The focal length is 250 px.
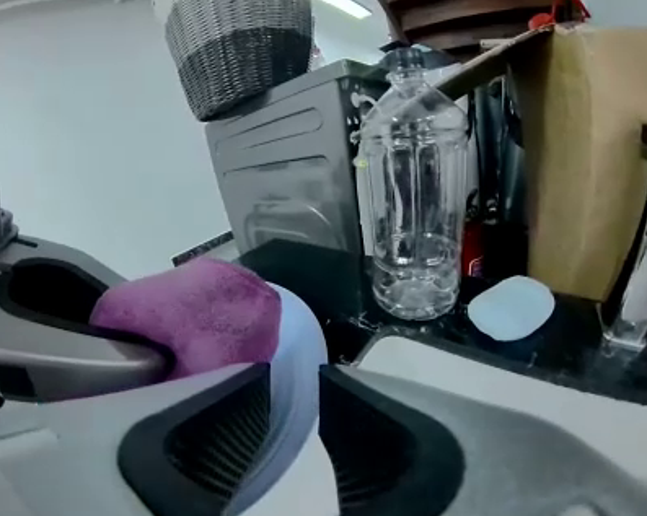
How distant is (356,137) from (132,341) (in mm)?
453

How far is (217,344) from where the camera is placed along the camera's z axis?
0.101 m

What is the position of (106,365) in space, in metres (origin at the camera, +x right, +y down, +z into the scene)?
(-0.083, 0.044, 0.072)

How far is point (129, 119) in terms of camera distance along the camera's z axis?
51.51 inches

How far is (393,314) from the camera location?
0.788ft

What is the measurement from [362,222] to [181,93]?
2.051 meters

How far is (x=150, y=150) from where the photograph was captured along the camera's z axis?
148.8cm

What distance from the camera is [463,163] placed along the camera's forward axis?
17.1 centimetres

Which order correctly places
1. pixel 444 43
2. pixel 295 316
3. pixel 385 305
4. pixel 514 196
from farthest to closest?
pixel 444 43
pixel 514 196
pixel 385 305
pixel 295 316

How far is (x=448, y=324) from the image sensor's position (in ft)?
0.708

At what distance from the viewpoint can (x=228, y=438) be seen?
71 millimetres

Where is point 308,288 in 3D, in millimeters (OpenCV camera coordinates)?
(-18, 39, 306)

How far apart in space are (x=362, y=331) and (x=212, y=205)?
6.915 feet

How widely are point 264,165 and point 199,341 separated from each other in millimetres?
552

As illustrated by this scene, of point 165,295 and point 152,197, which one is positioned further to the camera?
point 152,197

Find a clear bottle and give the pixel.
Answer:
[416, 210]

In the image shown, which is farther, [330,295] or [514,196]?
[514,196]

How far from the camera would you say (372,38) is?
307.9 cm
